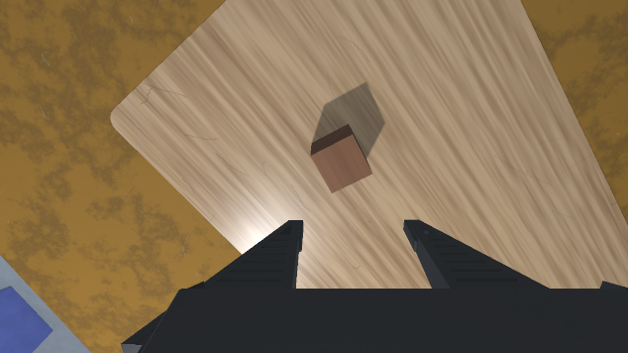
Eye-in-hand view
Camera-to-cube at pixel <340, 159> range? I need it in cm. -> 19 cm
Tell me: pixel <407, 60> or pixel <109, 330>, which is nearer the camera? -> Pixel <407, 60>
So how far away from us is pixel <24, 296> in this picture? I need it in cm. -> 146 cm
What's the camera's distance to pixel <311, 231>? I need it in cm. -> 24 cm
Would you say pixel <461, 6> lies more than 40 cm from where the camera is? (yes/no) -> No
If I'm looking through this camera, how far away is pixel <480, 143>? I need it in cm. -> 21 cm
